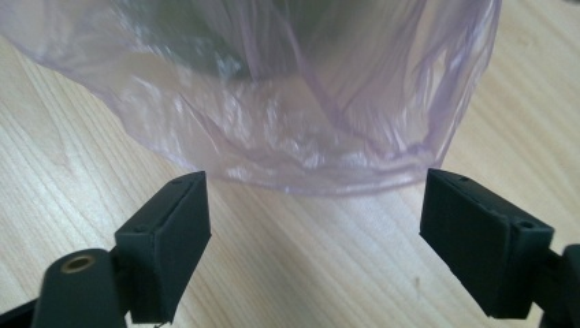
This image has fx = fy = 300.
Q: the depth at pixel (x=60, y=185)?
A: Pixel (x=60, y=185) sits about 13.7 centimeters away.
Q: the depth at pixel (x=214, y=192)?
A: Pixel (x=214, y=192) sits about 15.1 centimeters away.
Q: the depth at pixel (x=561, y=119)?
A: Pixel (x=561, y=119) sits about 20.8 centimeters away.
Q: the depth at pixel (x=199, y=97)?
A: Pixel (x=199, y=97) sits about 16.4 centimeters away.
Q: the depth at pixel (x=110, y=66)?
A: Pixel (x=110, y=66) sits about 15.8 centimeters away.
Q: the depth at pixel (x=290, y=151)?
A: Pixel (x=290, y=151) sits about 16.5 centimeters away.
